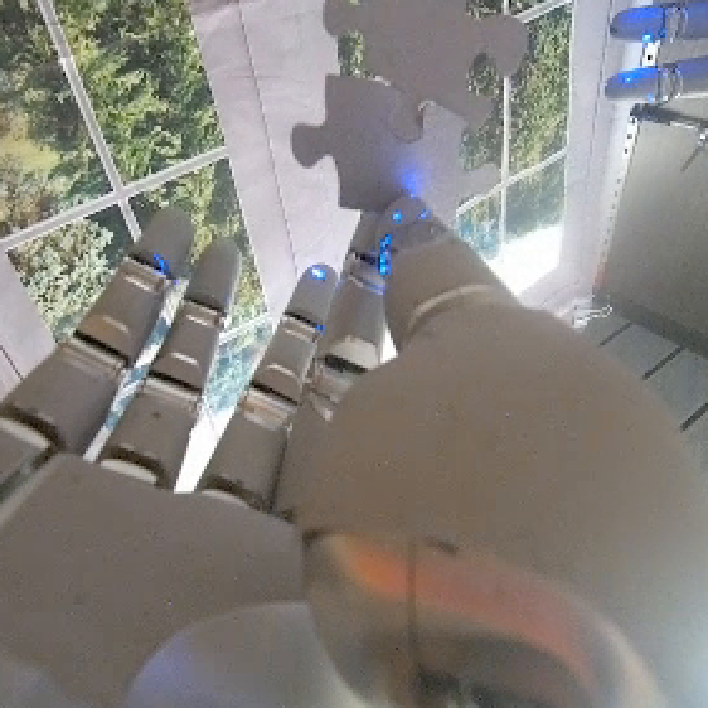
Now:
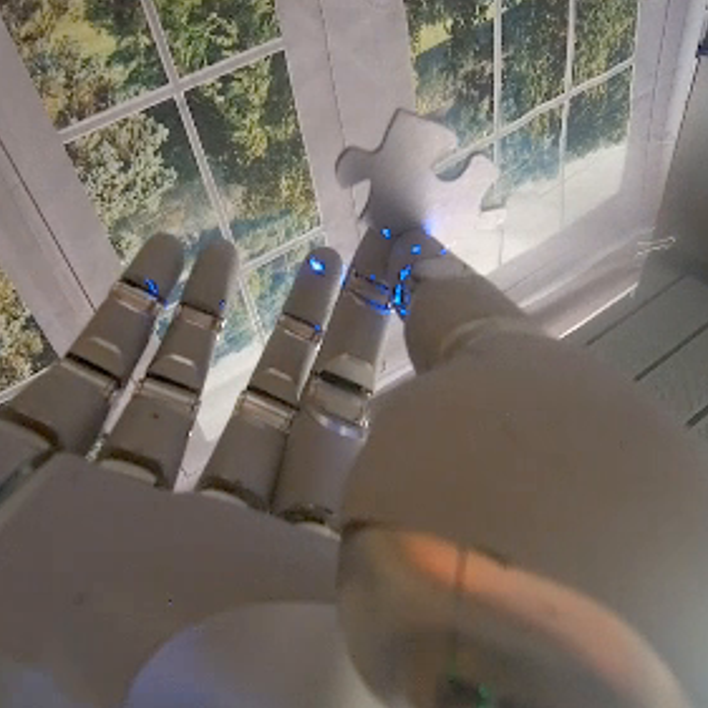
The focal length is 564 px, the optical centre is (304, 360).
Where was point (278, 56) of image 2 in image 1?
[222, 162]
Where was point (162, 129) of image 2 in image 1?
[106, 233]
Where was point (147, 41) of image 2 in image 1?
[90, 154]
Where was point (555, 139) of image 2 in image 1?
[495, 223]
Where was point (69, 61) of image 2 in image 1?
[11, 176]
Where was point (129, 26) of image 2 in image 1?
[72, 142]
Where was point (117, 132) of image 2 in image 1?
[60, 237]
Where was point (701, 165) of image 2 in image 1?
[644, 219]
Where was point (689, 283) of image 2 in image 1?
[635, 331]
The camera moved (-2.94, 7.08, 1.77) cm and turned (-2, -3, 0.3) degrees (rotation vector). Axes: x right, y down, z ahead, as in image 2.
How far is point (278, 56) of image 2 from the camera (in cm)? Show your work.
Match in image 1: (222, 162)
Lens distortion: small, but non-square pixels can throw off triangulation
Depth by eye ~ 55.8 cm
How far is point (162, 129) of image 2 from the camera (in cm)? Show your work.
Match in image 1: (106, 233)
Lens distortion: small, but non-square pixels can throw off triangulation
Depth by eye ~ 53.9 cm
